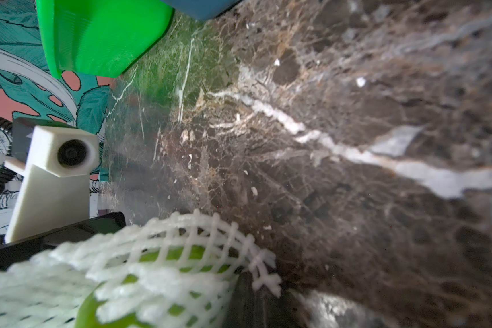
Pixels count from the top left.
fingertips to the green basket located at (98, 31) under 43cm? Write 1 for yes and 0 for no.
1
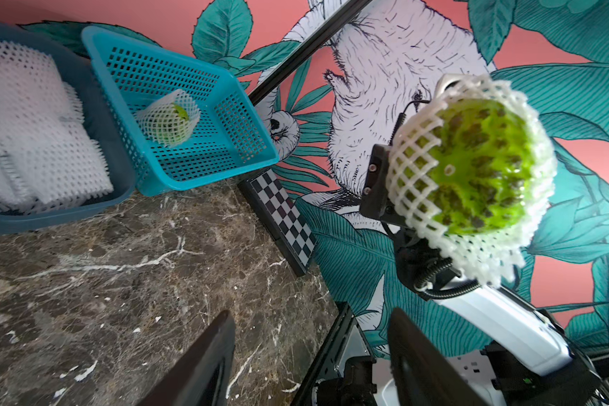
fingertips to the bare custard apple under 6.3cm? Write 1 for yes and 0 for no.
0
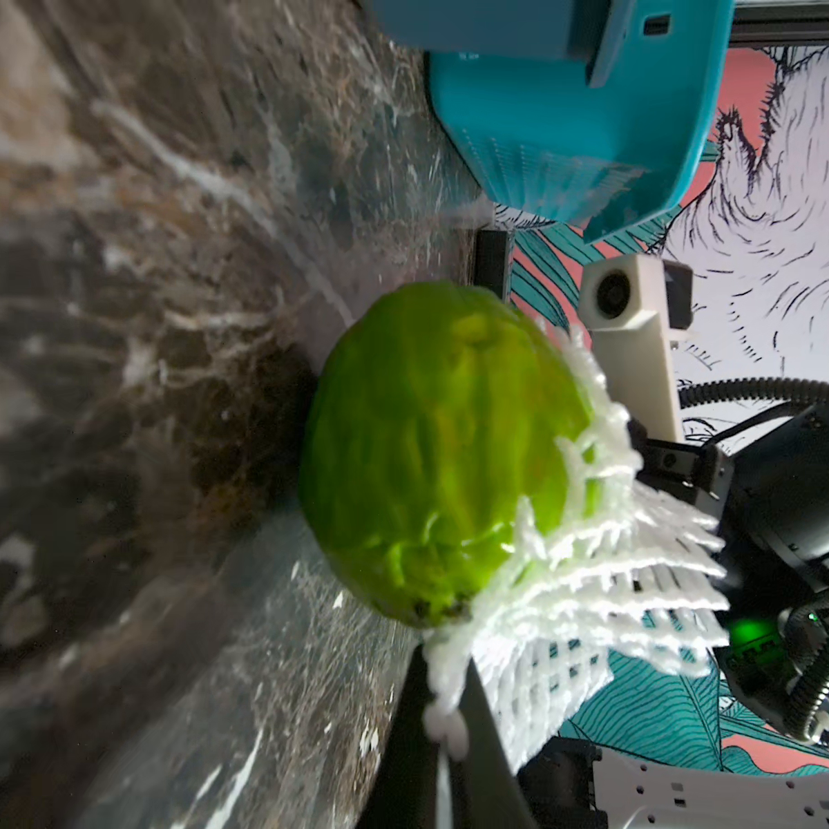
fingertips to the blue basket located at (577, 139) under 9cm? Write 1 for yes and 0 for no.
0
